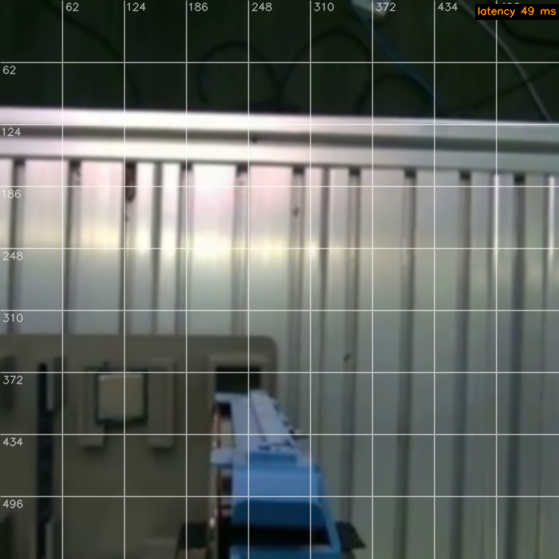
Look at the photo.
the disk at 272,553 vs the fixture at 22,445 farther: fixture
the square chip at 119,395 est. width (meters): 0.03
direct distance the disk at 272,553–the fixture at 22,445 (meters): 0.34
